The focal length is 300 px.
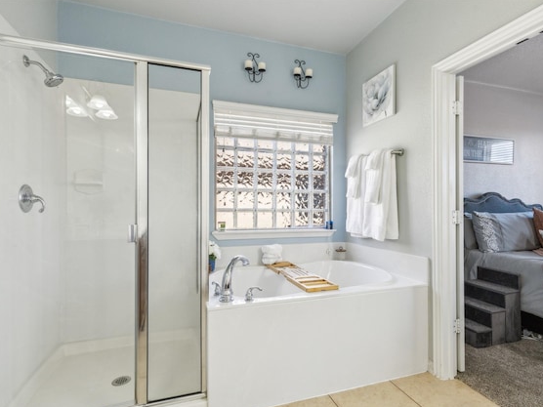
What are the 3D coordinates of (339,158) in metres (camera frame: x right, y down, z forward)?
(0.71, -0.47, 3.09)

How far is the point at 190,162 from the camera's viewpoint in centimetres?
178

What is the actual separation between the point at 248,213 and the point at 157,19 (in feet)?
6.11

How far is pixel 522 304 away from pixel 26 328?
141 inches

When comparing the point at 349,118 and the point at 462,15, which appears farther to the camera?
the point at 349,118

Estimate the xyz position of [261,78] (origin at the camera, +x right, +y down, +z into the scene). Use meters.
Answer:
(-0.10, -1.18, 2.82)

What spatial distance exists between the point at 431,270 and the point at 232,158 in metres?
1.90

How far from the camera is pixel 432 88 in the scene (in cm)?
201

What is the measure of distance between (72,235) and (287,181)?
1.89 metres

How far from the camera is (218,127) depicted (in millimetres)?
2687

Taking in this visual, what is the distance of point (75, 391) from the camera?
166 centimetres

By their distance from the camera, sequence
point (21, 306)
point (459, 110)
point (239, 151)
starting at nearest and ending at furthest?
point (21, 306)
point (459, 110)
point (239, 151)

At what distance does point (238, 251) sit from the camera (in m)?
2.74

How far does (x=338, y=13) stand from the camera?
2.43 m

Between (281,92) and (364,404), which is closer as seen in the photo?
(364,404)

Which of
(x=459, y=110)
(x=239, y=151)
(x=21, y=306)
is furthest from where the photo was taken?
(x=239, y=151)

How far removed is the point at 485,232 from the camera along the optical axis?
9.65 feet

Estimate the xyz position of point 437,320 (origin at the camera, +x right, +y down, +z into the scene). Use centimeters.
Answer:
(112, 79, 198)

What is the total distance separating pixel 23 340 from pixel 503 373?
298 cm

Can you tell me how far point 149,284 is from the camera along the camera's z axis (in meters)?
1.68

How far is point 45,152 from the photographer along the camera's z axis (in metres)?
1.81

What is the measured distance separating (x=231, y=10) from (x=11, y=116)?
5.70 ft

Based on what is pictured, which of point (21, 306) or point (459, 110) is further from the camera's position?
point (459, 110)
